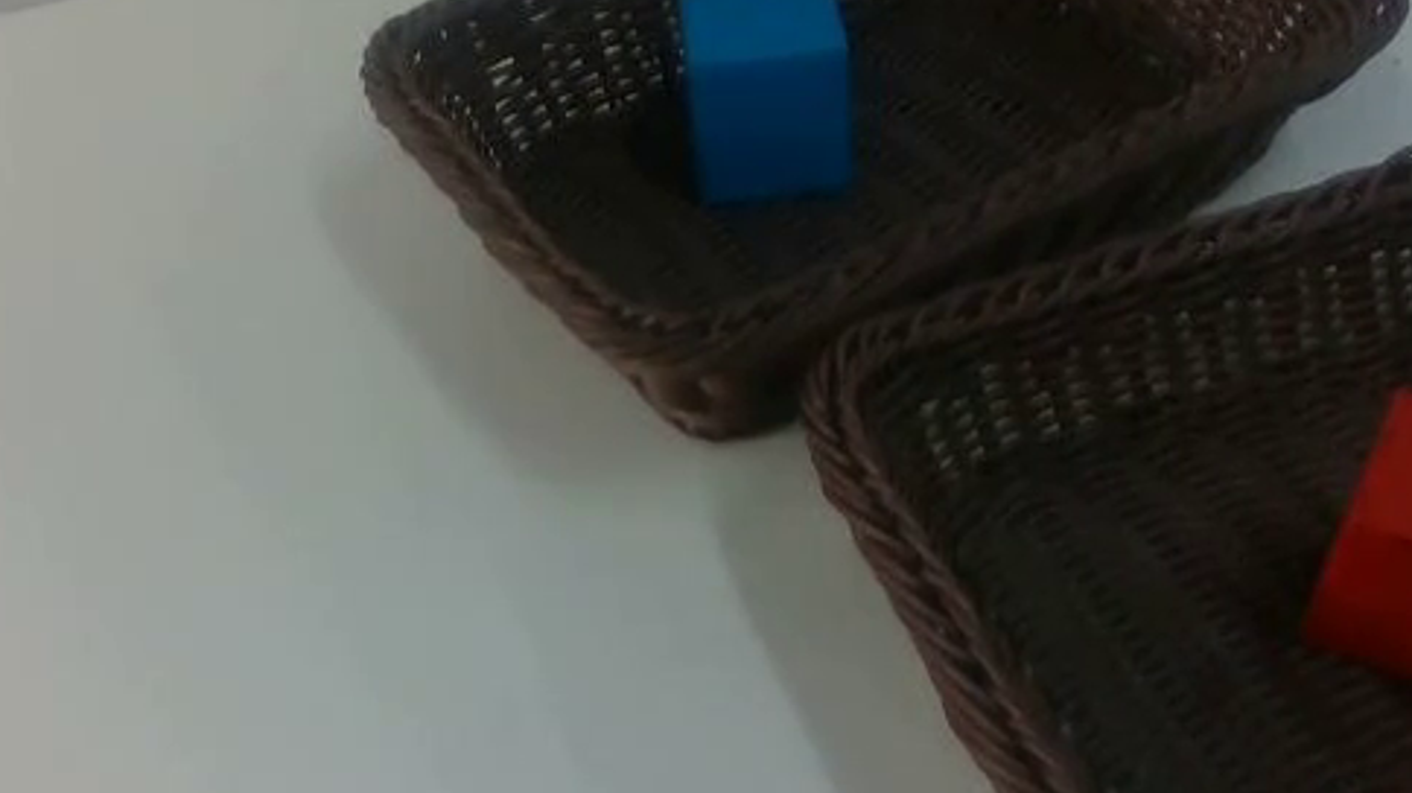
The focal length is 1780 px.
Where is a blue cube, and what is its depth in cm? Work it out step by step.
Position in the image: (768, 86)
Endpoints: (683, 97), (849, 83)
Size in pixels = √((849 − 683)² + (97 − 83)²) = 167 px
True size ≈ 5.1 cm
Distance from the camera = focal length × true size / size in pixels = 1780 × 5.1 / 167 = 54.4 cm
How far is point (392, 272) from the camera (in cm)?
59.8
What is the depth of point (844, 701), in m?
0.476
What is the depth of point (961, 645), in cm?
41.0
